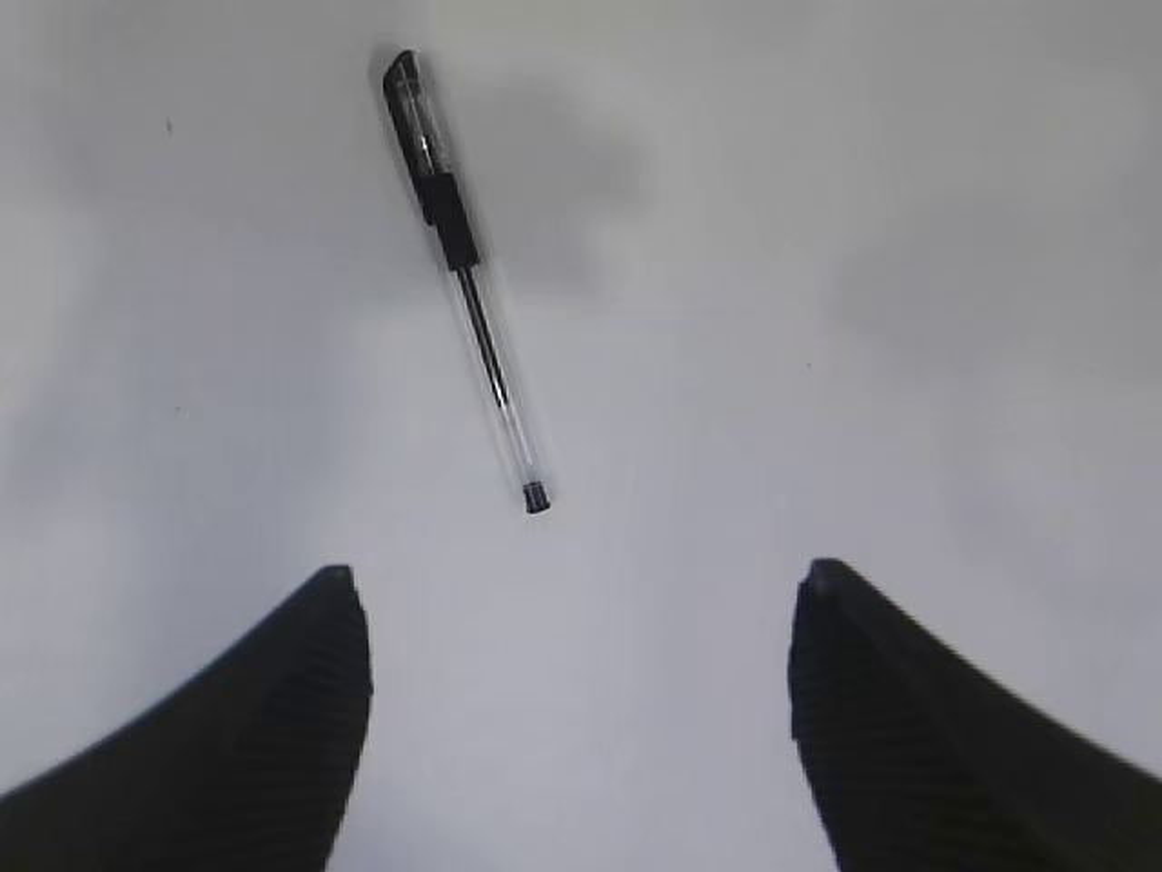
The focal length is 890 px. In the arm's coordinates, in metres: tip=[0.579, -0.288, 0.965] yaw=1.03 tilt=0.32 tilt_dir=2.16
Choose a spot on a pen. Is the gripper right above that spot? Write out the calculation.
Pen: pixel (462, 275)
Where the gripper would land: (490, 407)
Error right in the image ≈ -0.008 m
Error up in the image ≈ 0.043 m
Image right, in the arm's axes = (cos(yaw), sin(yaw)) = (cos(1.03), sin(1.03)) = (0.515, 0.857)
Image up, in the arm's axes = (-sin(yaw), cos(yaw)) = (-0.857, 0.515)
Move = error right · image right + error up · image up = -0.008 · (0.515, 0.857) + 0.043 · (-0.857, 0.515) = (-0.041, 0.015) m
Target = tip + move = (0.579, -0.288) + (-0.041, 0.015) = (0.538, -0.273) m
Length of the move = √((-0.041)² + 0.015²) = 0.044 m
Lined up (within 0.02 m)? 0.044 ≥ 0.02, so no
